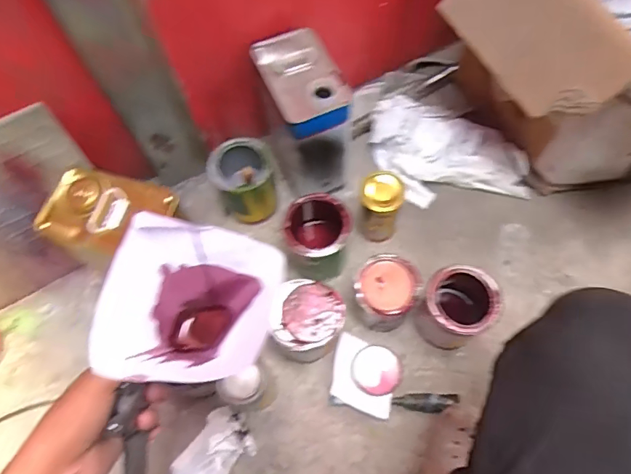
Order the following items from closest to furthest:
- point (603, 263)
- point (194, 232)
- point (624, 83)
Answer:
point (194, 232) < point (624, 83) < point (603, 263)

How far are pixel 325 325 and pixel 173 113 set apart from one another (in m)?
0.411

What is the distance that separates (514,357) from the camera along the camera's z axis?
42.4 cm

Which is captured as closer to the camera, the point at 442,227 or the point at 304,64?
the point at 304,64

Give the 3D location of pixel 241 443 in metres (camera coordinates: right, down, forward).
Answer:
(-0.111, 0.310, 0.675)

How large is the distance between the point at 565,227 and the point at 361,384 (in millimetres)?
467

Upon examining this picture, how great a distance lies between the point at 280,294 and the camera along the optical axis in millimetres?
643

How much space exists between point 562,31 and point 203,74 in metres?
0.520

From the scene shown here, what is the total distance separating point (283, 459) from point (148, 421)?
1.178 feet

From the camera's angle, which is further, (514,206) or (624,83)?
(514,206)

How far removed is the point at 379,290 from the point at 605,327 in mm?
351

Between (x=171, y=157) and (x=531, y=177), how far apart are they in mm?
661

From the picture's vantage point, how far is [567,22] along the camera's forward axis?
2.024ft

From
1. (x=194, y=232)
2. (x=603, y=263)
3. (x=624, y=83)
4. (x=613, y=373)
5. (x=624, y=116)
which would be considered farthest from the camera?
(x=603, y=263)

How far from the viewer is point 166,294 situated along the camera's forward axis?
1.070ft

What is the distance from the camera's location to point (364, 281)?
686 mm

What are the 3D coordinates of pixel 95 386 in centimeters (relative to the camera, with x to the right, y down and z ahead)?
(-17.0, 11.6, 34.9)

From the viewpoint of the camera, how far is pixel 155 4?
0.567 meters

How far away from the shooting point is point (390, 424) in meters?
0.705

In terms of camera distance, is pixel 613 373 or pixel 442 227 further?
pixel 442 227

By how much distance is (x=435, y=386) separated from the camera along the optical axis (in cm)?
73.6

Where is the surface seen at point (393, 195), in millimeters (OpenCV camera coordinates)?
(124, -66, 716)

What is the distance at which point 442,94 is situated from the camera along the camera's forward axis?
95.9cm
